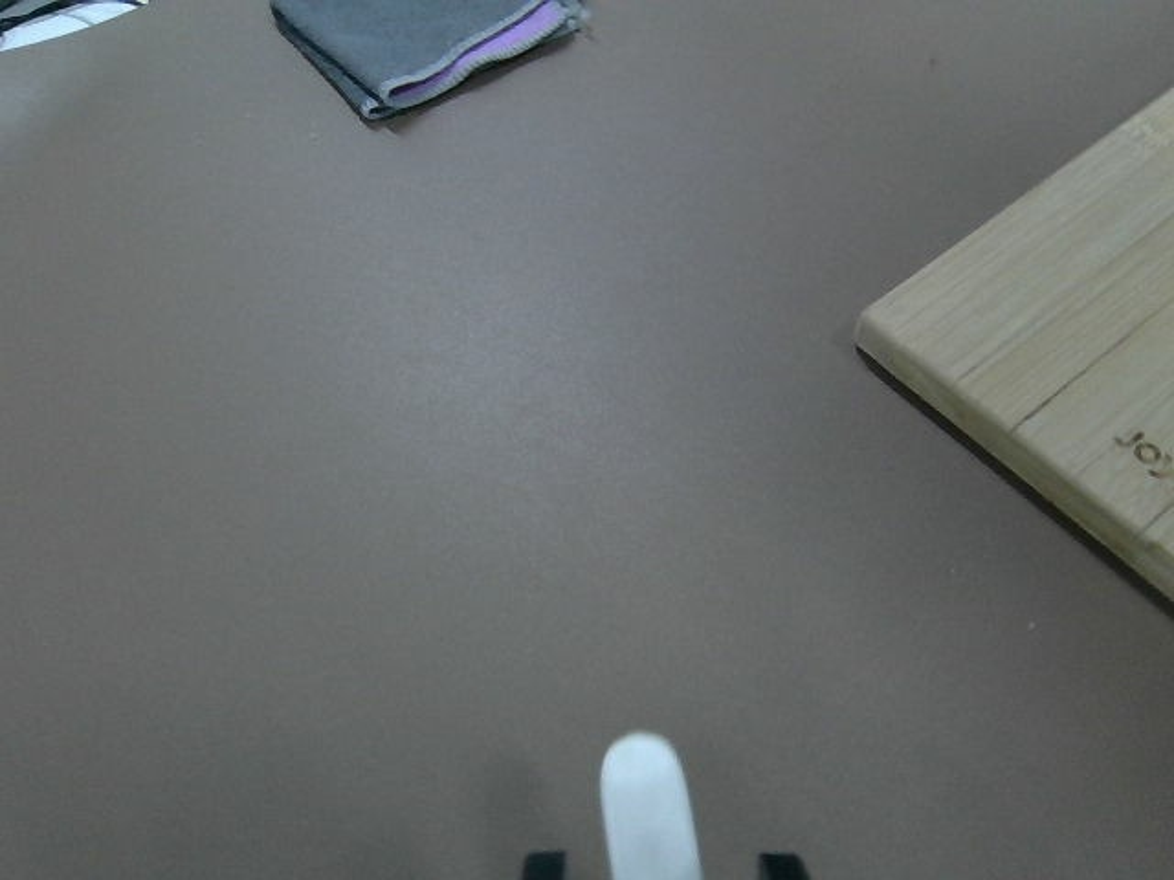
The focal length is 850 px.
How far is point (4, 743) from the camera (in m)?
0.259
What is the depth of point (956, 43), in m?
0.387
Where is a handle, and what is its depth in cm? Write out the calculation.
Location: (646, 807)
Endpoints: (602, 817), (691, 802)
Apparent size = √((691 - 602)² + (817 - 802)²) = 90 px
Real size ≈ 2.4 cm
Distance = focal length × real size / apparent size = 850 × 2.4 / 90 = 22.7 cm
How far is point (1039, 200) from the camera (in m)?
0.309
